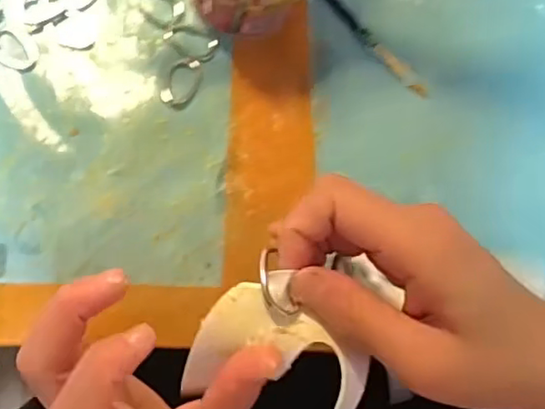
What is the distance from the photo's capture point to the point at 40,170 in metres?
0.33

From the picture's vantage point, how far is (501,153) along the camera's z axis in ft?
1.24

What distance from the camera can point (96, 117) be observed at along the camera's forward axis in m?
0.34

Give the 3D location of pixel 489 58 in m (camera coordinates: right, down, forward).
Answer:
(0.128, -0.088, 0.392)

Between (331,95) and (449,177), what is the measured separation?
8.1 centimetres

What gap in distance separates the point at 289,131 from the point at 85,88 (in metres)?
0.12

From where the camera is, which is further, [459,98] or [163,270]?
[459,98]

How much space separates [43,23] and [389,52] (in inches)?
7.89

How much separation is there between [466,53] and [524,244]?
117 millimetres

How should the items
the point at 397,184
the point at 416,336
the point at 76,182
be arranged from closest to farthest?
the point at 416,336 < the point at 76,182 < the point at 397,184

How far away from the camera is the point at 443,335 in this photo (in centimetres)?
23.1

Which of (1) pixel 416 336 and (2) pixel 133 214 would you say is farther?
(2) pixel 133 214

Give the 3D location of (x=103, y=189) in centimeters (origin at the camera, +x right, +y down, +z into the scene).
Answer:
(-9.3, -0.9, 33.1)

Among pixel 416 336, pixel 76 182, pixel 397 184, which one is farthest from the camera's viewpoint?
pixel 397 184

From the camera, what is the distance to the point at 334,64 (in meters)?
0.37

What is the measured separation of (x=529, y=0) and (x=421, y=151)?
13.1cm

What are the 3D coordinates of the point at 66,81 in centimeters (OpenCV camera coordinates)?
(-11.7, -7.0, 33.8)

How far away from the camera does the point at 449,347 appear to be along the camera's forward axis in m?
0.23

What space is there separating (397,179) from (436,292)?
0.482 feet

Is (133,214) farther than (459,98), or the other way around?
(459,98)

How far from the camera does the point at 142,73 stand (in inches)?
13.59

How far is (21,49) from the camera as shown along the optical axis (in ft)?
1.10

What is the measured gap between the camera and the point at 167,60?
1.145ft
